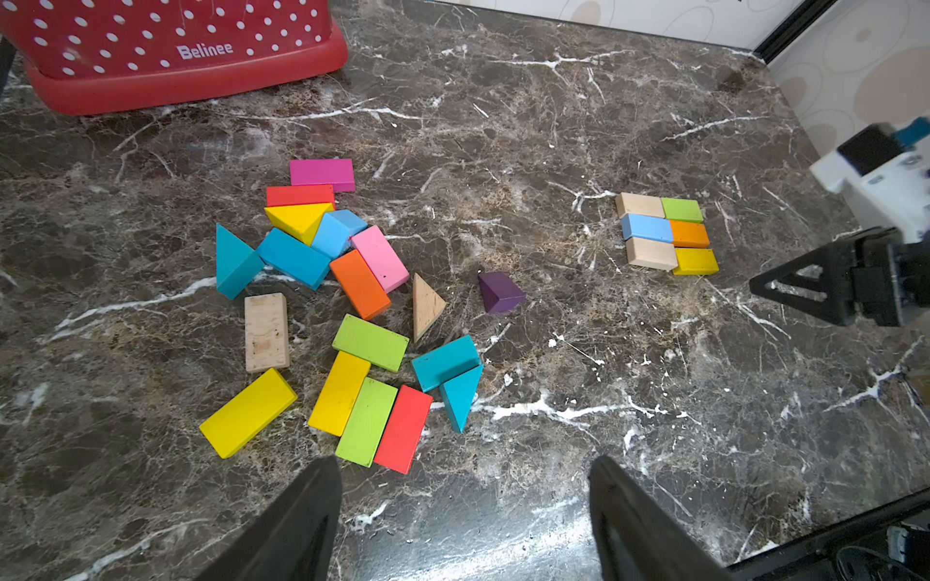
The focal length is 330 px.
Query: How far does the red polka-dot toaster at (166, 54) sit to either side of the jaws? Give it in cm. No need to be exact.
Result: left 27 centimetres
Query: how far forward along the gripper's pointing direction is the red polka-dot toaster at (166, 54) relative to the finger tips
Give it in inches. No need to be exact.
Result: 11 inches
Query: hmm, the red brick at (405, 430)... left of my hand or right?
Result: left
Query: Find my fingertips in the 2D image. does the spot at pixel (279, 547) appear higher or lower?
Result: lower
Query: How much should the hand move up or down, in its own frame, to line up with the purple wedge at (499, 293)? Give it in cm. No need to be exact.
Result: down 6 centimetres
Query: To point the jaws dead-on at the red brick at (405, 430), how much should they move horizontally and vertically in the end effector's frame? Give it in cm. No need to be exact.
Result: left 5 centimetres, down 13 centimetres
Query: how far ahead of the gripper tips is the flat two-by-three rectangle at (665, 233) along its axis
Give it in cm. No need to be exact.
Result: 34 centimetres
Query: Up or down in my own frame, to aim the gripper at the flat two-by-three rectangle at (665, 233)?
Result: down
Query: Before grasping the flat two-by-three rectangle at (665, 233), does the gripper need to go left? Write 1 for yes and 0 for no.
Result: 0
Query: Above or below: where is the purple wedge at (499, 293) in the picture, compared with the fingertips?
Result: above
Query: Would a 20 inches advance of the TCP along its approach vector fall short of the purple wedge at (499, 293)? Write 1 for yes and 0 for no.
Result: 0
